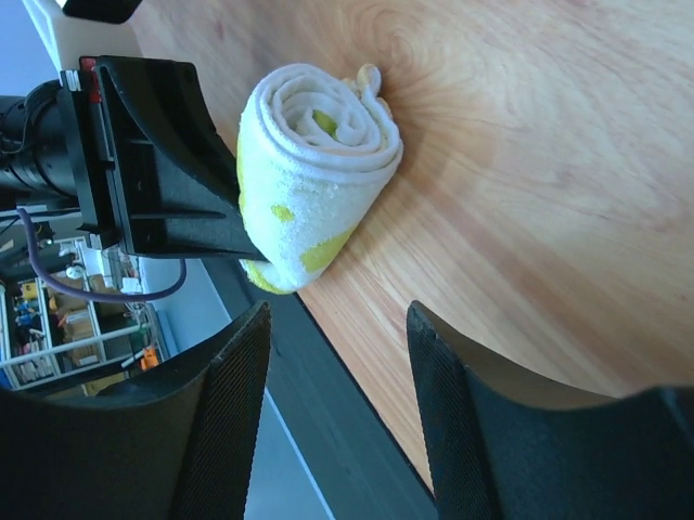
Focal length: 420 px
Q1. Forward gap along the gripper's pointing direction between gripper tips and the towel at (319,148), in mm? Number only.
A1. 43

Q2. How far apart are the fingertips and the black strip at (364,476), in mm? Number only.
A2. 148

